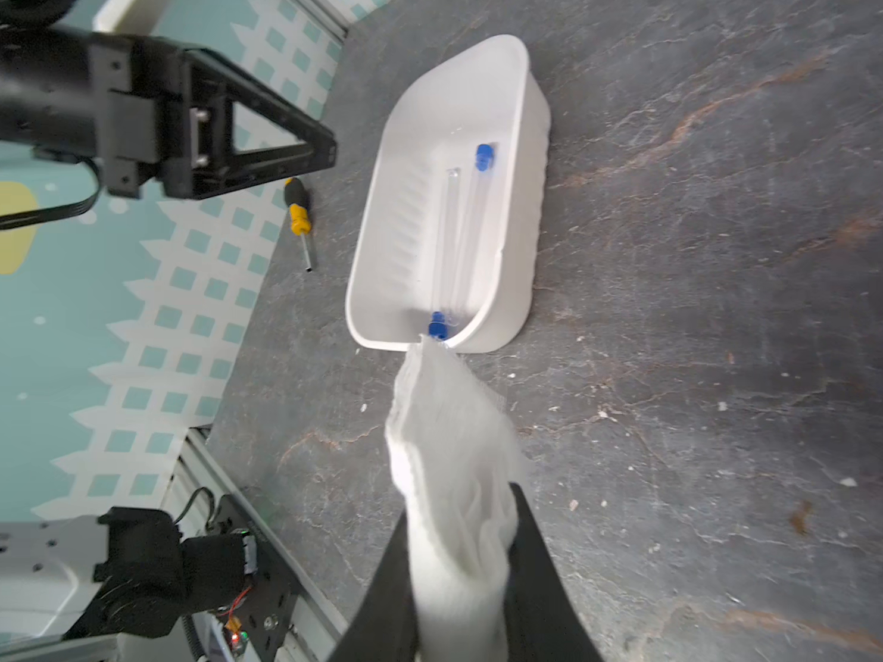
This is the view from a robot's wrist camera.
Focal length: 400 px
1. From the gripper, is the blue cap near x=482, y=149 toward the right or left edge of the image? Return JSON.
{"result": "right"}
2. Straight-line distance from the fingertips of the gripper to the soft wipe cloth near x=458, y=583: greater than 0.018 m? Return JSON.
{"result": true}
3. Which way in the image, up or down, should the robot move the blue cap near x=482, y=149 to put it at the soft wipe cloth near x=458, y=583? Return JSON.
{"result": "down"}
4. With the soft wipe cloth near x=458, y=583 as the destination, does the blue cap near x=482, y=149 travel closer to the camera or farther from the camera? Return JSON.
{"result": "closer"}
